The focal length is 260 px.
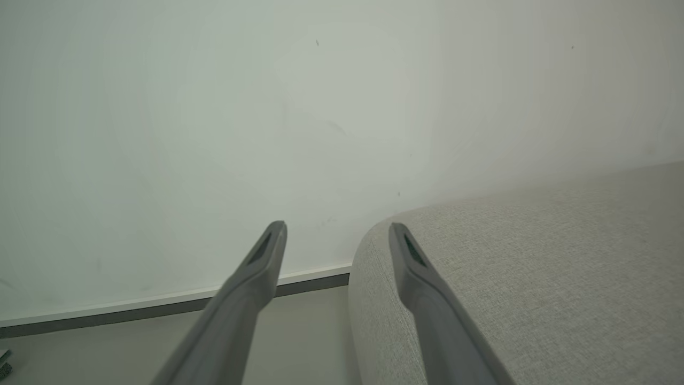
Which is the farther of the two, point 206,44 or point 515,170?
point 515,170

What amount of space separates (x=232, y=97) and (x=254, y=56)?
8.5 cm

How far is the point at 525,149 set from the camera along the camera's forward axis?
0.622 meters

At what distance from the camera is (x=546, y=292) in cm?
22.6

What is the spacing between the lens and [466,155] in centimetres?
61.3

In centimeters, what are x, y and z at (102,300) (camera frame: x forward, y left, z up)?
(66.7, 62.5, -22.8)

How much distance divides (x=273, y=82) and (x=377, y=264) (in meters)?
0.392

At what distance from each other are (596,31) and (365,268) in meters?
0.694

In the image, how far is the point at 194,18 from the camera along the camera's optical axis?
43.7 cm

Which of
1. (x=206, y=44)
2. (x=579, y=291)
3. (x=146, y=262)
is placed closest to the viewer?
(x=579, y=291)

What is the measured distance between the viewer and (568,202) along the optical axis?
0.345 metres

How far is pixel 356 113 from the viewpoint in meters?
0.540

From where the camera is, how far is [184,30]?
17.40 inches

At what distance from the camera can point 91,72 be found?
450mm

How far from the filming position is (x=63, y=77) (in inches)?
17.56

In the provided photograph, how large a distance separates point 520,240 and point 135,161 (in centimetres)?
68.1

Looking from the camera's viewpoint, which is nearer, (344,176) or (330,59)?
(330,59)

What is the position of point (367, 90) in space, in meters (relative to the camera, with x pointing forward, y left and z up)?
(0.522, -0.053, 0.245)

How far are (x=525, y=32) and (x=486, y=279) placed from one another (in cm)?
53.9

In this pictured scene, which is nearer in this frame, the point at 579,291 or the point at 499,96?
the point at 579,291

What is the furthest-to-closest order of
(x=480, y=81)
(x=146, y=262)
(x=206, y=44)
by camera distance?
(x=146, y=262) → (x=480, y=81) → (x=206, y=44)

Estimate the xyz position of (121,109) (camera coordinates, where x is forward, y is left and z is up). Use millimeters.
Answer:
(483, 416, 196)

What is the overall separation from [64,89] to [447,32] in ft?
2.365
